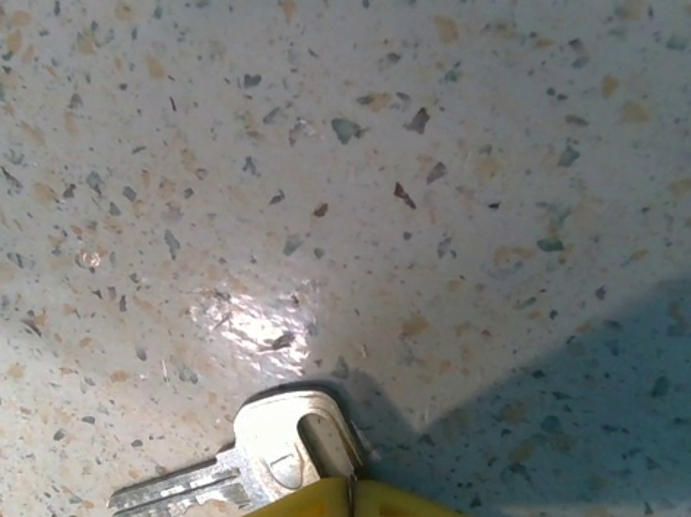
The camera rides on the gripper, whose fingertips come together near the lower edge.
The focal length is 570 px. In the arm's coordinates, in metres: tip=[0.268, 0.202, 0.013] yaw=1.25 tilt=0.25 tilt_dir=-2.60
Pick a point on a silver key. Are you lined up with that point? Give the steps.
Silver key: pixel (259, 459)
Spot straight below the gripper: (358, 495)
Gap right in the image ~ -0.017 m
Gap up in the image ~ 0.006 m
Image right, in the arm's axes = (cos(yaw), sin(yaw)) = (cos(1.25), sin(1.25)) = (0.315, 0.949)
Image up, in the arm's axes = (-sin(yaw), cos(yaw)) = (-0.949, 0.315)
Move = gap right * image right + gap up * image up = -0.017 * (0.315, 0.949) + 0.006 * (-0.949, 0.315) = (-0.011, -0.014) m
New position = tip + move = (0.268, 0.202) + (-0.011, -0.014) = (0.257, 0.188) m
Length of the move = sqrt((-0.011)**2 + (-0.014)**2) = 0.018 m
Lined up (within 0.02 m)? 0.018 < 0.02, so yes
